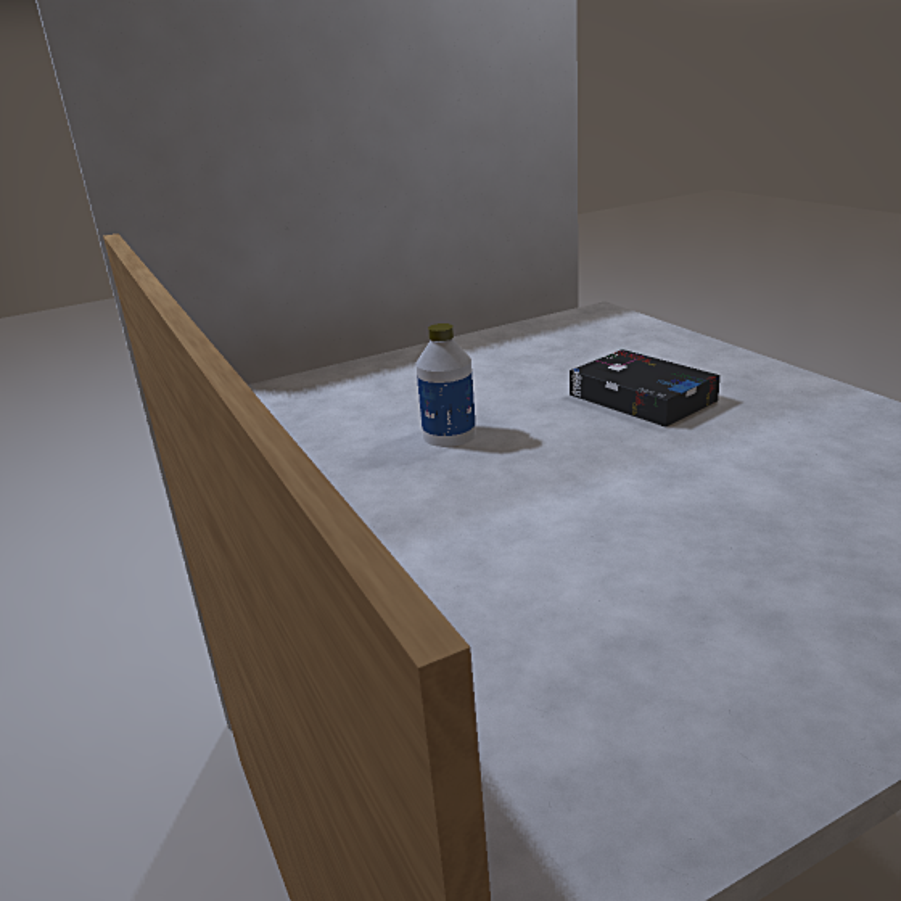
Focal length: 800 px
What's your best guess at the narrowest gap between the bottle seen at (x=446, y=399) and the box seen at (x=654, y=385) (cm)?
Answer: 16.3
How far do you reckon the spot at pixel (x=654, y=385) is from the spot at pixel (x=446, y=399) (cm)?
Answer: 27.3
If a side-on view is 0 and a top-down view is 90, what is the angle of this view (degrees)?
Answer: 26
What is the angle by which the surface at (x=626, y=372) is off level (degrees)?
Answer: 0
